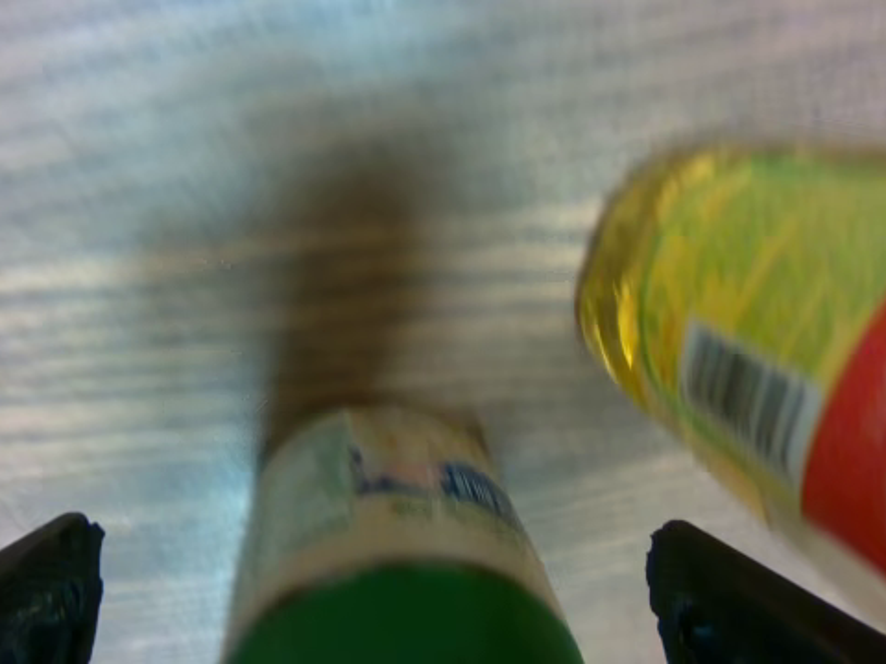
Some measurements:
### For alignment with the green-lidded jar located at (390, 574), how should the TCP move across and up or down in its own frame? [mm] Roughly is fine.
0 millimeters left and 5 millimeters down.

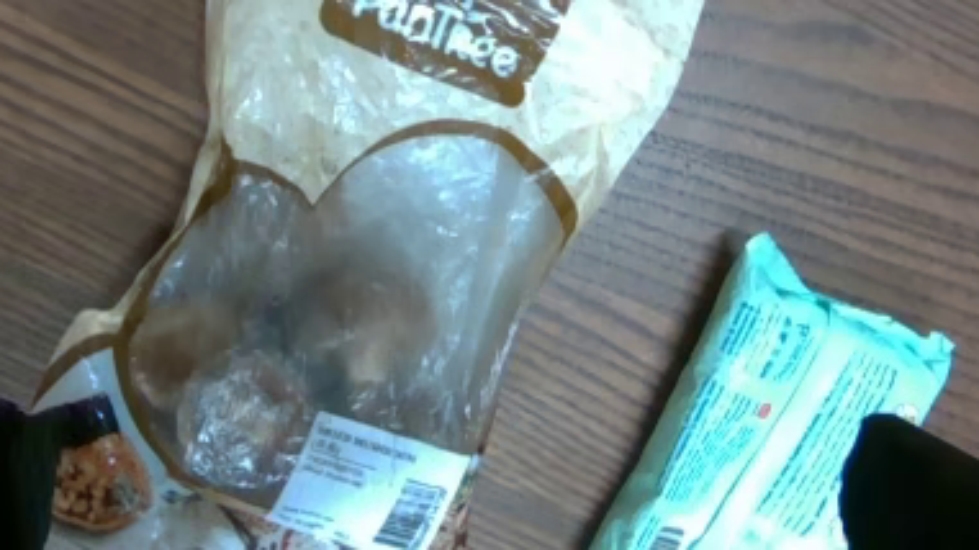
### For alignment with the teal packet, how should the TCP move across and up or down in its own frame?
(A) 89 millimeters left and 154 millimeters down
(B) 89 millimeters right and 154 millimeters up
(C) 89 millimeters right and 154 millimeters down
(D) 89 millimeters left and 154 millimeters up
C

